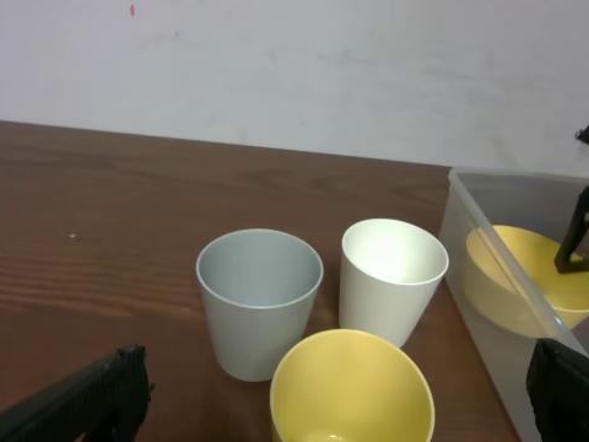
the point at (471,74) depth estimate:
20.8 inches.
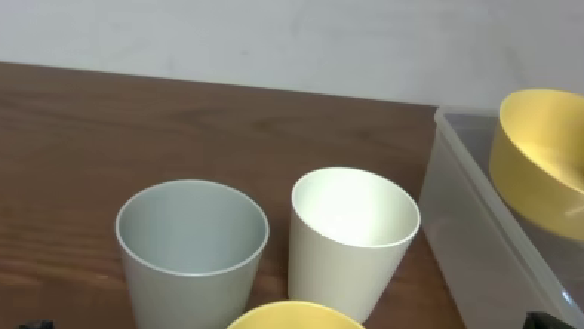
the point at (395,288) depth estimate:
13.8 inches.
